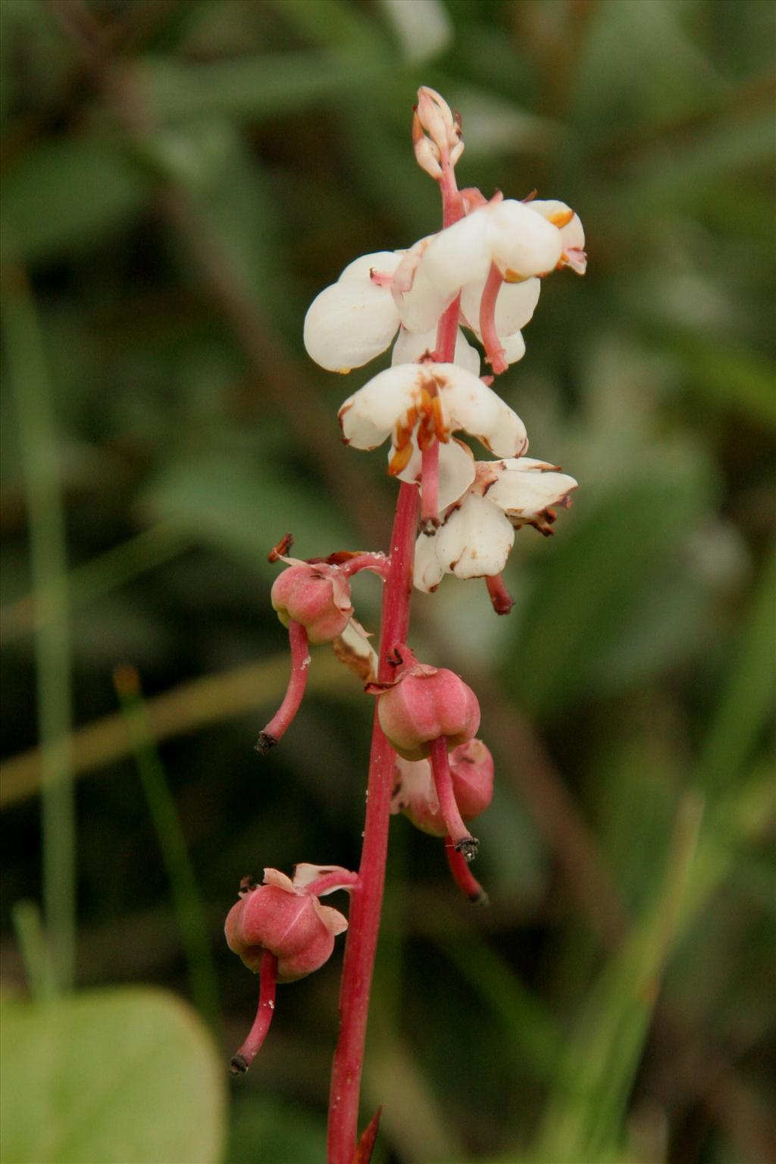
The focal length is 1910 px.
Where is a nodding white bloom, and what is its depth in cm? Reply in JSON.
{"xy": [428, 412], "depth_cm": 11.6}
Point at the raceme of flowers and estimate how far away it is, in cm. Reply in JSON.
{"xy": [430, 527], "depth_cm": 11.6}
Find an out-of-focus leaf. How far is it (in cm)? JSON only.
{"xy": [596, 586], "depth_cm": 22.7}
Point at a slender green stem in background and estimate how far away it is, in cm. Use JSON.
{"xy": [172, 845], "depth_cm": 17.3}
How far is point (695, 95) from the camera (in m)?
0.244
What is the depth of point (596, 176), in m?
0.240
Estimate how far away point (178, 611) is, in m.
0.227
